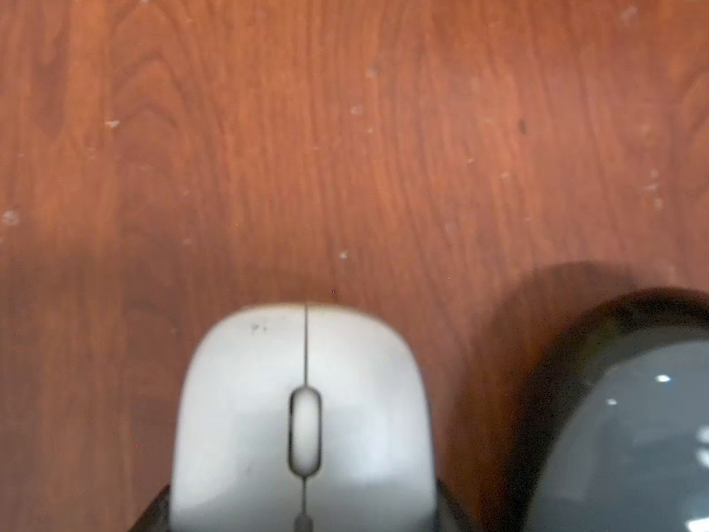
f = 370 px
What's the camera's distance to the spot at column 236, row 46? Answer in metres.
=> 0.119 m.
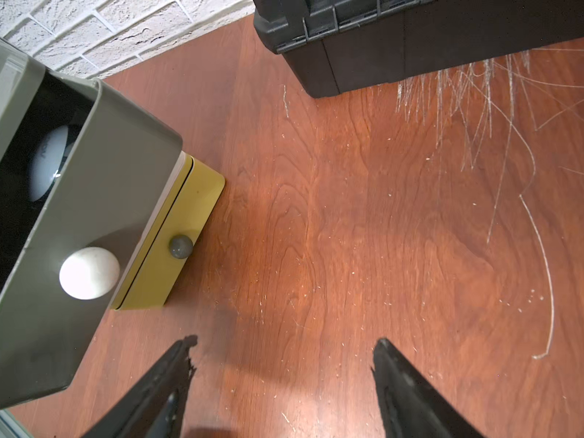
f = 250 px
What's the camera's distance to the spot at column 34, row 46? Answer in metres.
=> 0.482 m.
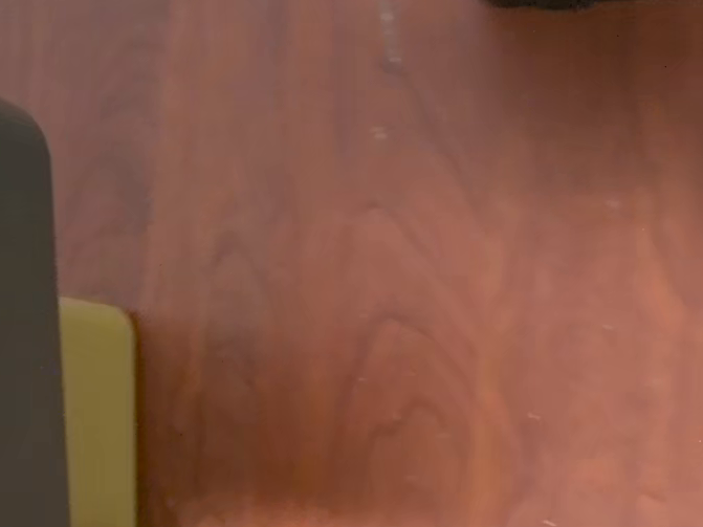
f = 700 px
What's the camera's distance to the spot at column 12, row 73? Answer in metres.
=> 0.349 m.
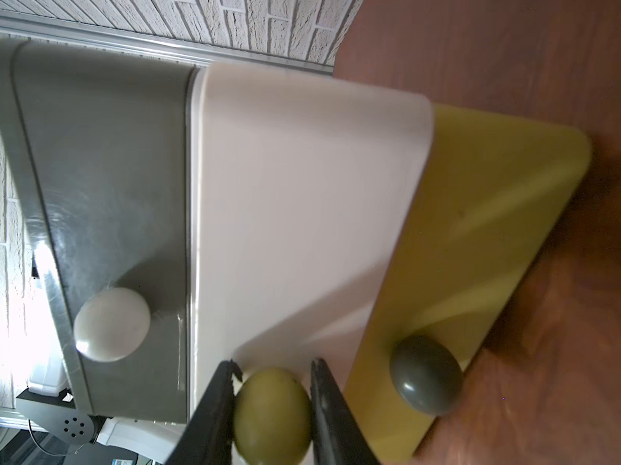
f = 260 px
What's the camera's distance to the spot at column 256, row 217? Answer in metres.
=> 0.071 m.
